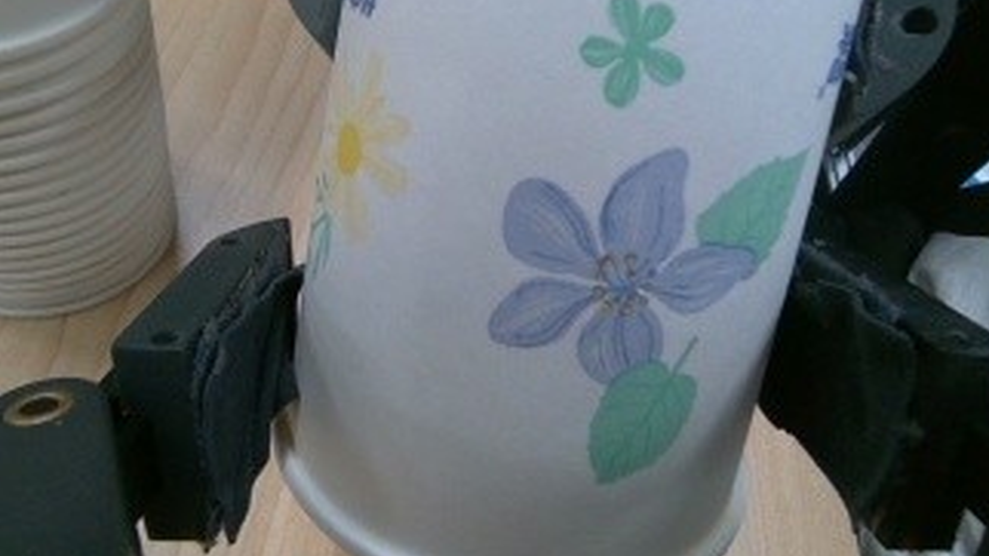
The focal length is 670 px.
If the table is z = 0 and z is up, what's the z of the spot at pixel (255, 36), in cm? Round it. 0
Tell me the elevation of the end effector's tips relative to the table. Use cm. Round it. 10
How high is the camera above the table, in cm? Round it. 19
